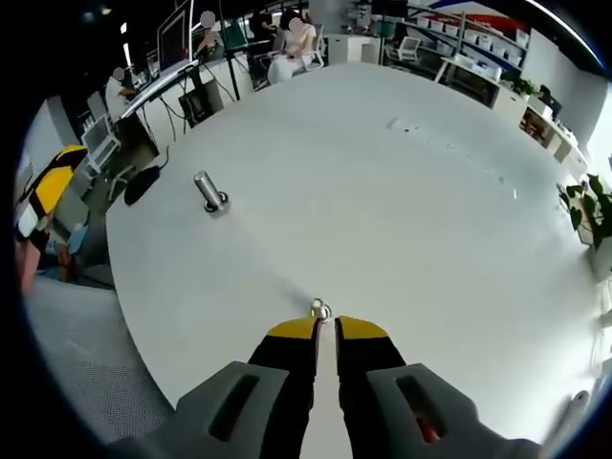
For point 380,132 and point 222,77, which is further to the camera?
point 222,77

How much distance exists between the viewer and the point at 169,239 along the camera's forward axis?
23.1cm

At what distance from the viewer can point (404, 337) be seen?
0.535 ft

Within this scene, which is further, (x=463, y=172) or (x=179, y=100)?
(x=179, y=100)

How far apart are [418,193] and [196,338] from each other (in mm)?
331

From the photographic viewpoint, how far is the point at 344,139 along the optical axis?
0.327 meters

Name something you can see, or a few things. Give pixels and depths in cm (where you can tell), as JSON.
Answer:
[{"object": "stud", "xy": [209, 193], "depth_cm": 21.6}, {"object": "small washer", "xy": [319, 310]}, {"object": "white table", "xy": [402, 191], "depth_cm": 25.8}]

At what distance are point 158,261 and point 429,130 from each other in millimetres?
546

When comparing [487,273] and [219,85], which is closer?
[487,273]

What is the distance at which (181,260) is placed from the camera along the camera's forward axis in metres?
0.213

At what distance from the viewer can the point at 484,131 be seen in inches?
15.06

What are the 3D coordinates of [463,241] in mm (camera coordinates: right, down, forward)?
(179, 18, 214)

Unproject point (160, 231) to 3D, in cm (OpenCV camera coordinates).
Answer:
(-25.4, 0.7, 23.9)

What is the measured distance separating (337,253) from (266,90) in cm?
58.0

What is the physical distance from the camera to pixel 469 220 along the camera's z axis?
23.0 cm

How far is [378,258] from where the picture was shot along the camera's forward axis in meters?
0.209

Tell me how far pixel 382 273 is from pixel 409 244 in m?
0.050

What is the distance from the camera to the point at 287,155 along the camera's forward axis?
0.308m
